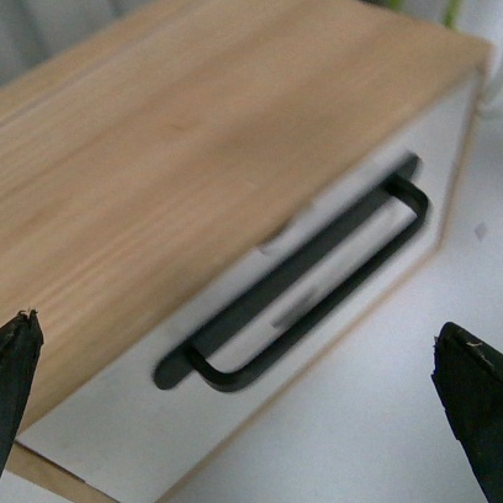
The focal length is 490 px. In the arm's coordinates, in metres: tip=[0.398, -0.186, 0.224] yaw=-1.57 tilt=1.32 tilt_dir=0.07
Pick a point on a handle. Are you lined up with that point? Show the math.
Handle: at (189, 358)
Going straight down, the gripper lands at: (277, 463)
Offset right in the image: about -0.041 m
Offset up in the image: about 0.066 m
Image right, in the arm's axes = (cos(yaw), sin(yaw)) = (cos(-1.57), sin(-1.57)) = (0.001, -1.000)
Image up, in the arm's axes = (-sin(yaw), cos(yaw)) = (1.000, 0.001)
Move = offset right * image right + offset up * image up = -0.041 * (0.001, -1.000) + 0.066 * (1.000, 0.001) = (0.066, 0.041) m
New position = tip + move = (0.398, -0.186) + (0.066, 0.041) = (0.464, -0.145) m
Length of the move = sqrt(0.066^2 + 0.041^2) = 0.078 m
Lined up (within 0.02 m)? 0.078 >= 0.02, so no
